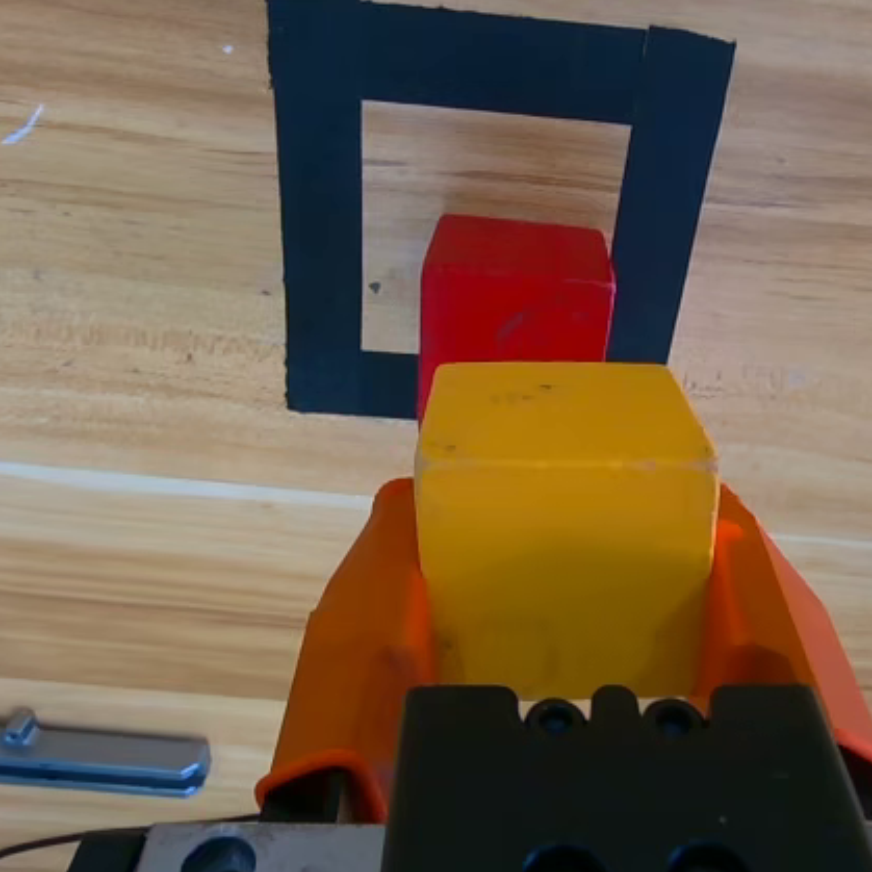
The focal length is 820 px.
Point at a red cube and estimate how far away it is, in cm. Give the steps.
Pixel: (517, 306)
Opposite edges: (422, 315), (611, 322)
Span in pixels = √((611 - 422)² + (322 - 315)²) = 189 px
True span ≈ 3.9 cm
Distance = focal length × true span / span in pixels = 820 × 3.9 / 189 = 16.9 cm
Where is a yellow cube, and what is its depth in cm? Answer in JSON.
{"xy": [565, 504], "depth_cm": 11.4}
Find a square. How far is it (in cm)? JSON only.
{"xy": [319, 196], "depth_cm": 19.8}
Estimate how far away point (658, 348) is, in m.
0.218
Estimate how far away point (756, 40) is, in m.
0.179
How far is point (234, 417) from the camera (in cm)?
23.0
